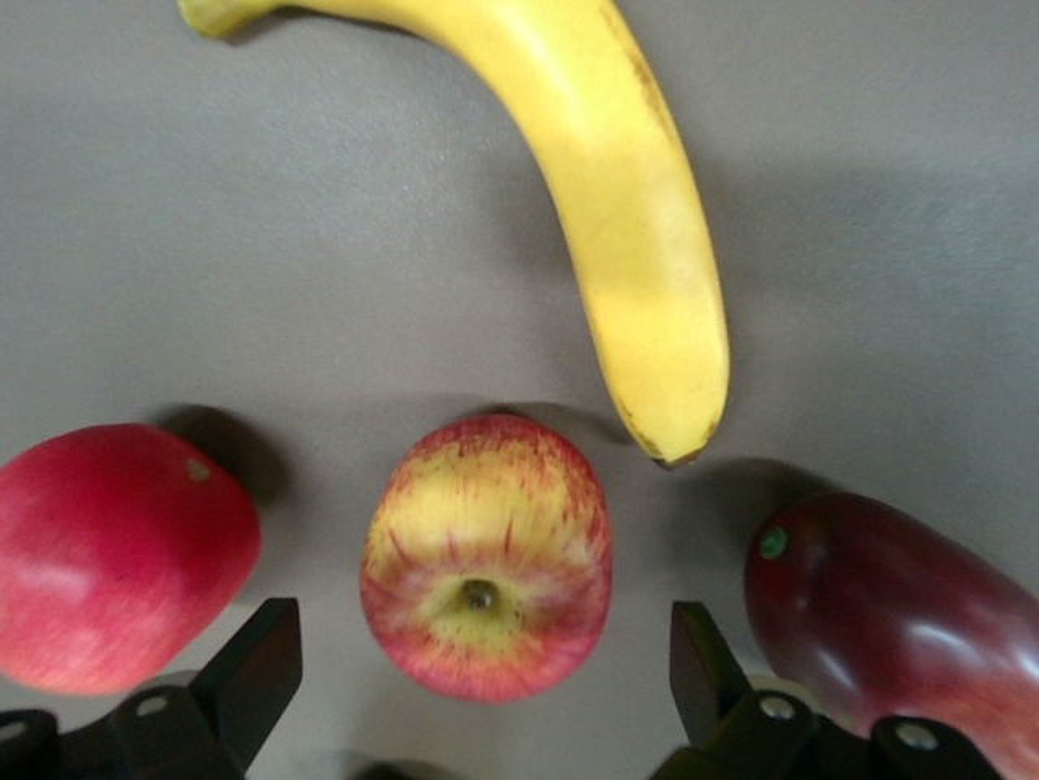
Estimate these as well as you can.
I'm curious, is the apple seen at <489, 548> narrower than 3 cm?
no

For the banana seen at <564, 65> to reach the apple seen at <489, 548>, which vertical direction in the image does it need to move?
down

